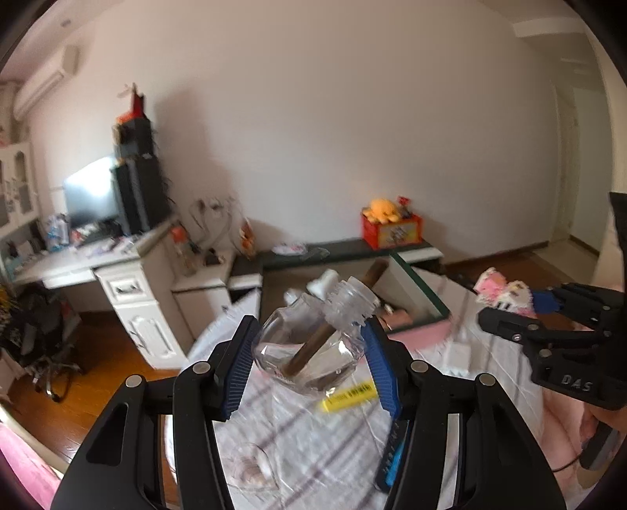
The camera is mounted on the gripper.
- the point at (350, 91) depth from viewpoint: 112.2 centimetres
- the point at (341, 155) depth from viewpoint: 127.2 centimetres
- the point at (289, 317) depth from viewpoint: 11.1 centimetres
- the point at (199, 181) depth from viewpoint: 121.3 centimetres
